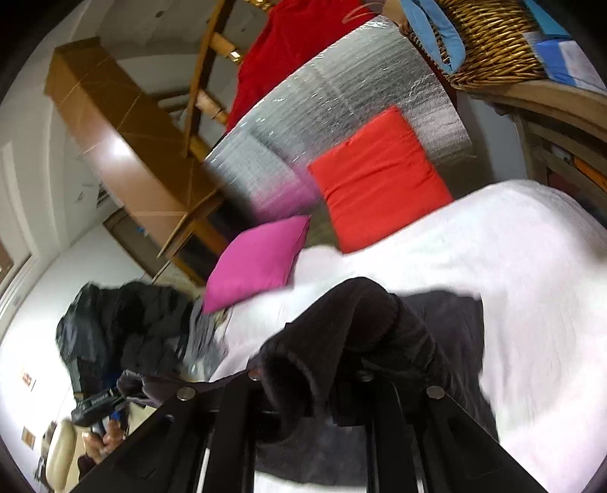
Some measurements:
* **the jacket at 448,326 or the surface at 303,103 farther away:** surface at 303,103
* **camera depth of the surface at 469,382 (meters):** 0.20
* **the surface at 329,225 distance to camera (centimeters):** 93
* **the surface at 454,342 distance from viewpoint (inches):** 10
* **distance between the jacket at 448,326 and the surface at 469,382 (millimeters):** 89
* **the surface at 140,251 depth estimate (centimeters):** 336
